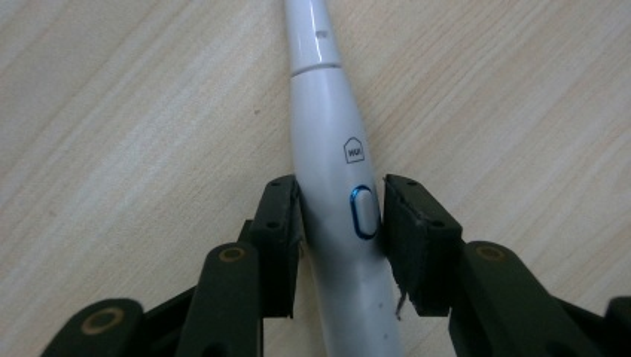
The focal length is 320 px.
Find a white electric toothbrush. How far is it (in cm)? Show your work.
Pixel: (332, 158)
Endpoints: (299, 185), (372, 173)
Size in the image = sqrt((372 - 299)^2 + (185 - 173)^2) = 74 px
Real size ≈ 2.0 cm
Distance from the camera = focal length * real size / size in the image = 320 * 2.0 / 74 = 8.6 cm
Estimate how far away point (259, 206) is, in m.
0.078
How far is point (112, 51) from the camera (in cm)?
10.3
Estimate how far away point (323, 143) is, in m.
0.080
